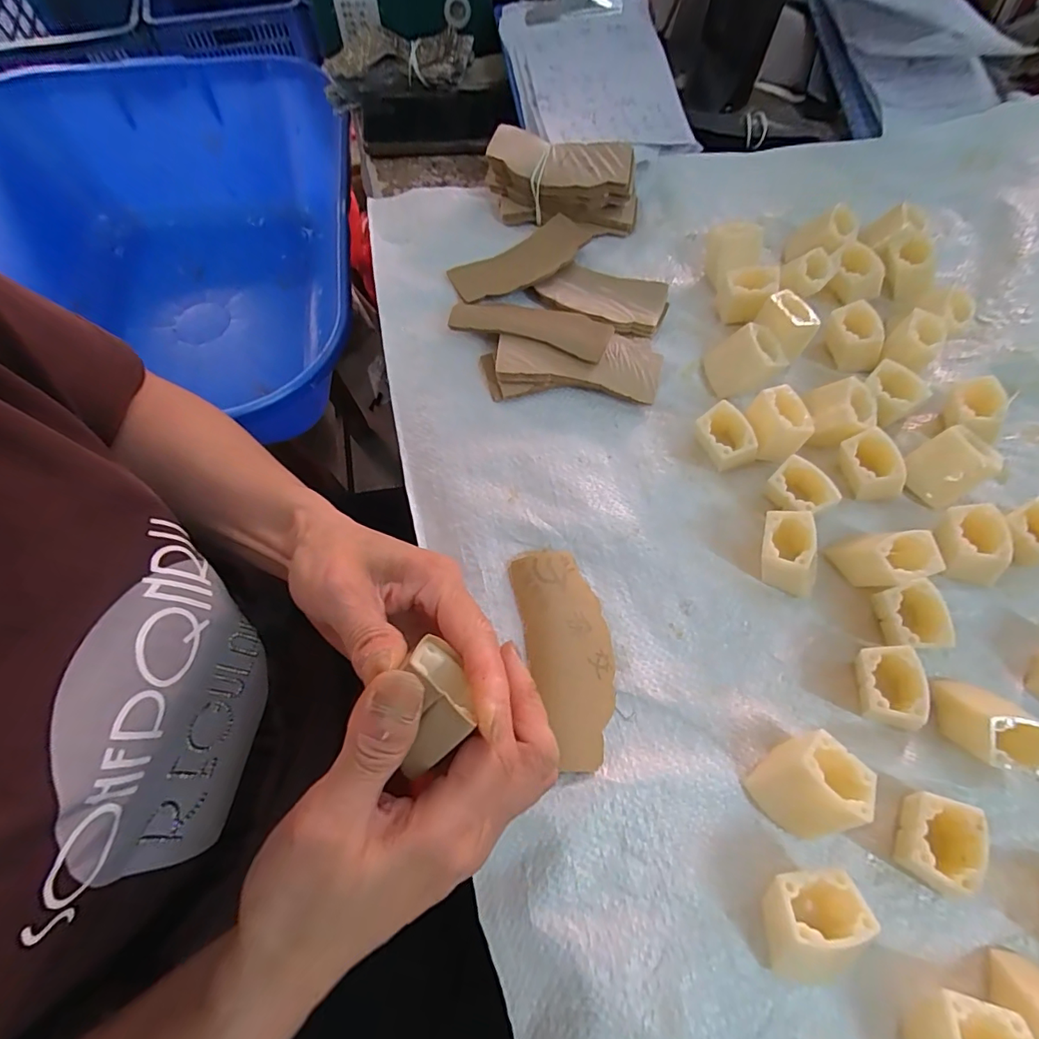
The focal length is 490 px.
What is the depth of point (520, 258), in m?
0.38
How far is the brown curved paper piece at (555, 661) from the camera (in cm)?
26.8
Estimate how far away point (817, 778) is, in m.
0.22
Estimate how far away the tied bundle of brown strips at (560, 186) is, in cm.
39.7
